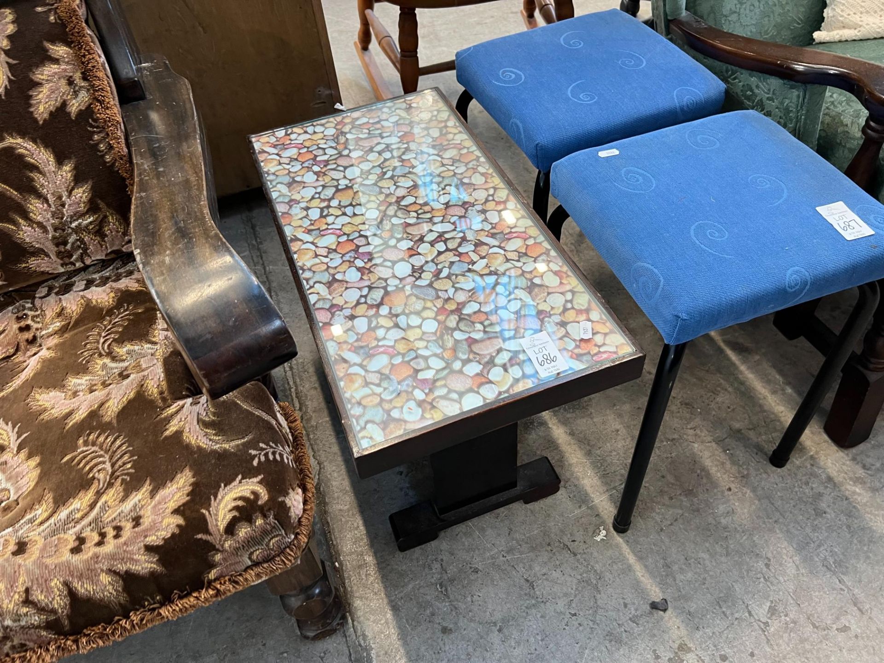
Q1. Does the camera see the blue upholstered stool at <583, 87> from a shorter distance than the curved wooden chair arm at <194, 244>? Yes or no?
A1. no

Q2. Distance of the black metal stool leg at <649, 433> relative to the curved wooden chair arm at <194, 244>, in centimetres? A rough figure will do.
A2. about 68 centimetres

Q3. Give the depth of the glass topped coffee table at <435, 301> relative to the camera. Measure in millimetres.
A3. about 1220 millimetres

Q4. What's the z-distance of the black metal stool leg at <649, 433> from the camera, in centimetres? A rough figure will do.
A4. about 127 centimetres

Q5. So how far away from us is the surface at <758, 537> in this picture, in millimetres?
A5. about 1418 millimetres

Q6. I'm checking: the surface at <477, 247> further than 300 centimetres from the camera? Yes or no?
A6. no

